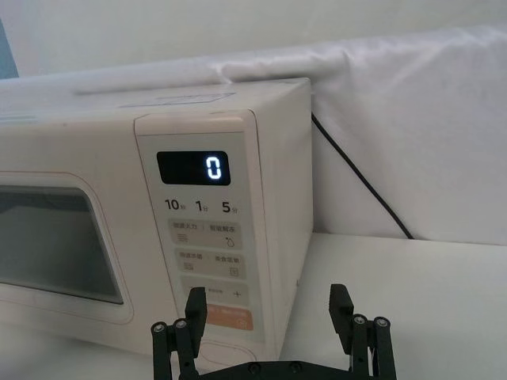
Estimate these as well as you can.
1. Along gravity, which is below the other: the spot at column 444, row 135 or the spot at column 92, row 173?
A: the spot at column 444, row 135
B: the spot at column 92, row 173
A
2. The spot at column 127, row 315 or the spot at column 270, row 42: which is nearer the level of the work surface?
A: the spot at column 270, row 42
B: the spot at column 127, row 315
B
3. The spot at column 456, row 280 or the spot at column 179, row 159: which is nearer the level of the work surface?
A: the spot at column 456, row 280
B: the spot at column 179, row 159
A
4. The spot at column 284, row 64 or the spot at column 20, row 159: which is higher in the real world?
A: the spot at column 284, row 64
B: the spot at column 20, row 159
A
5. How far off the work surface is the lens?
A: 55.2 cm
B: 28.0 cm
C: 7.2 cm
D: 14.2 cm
B
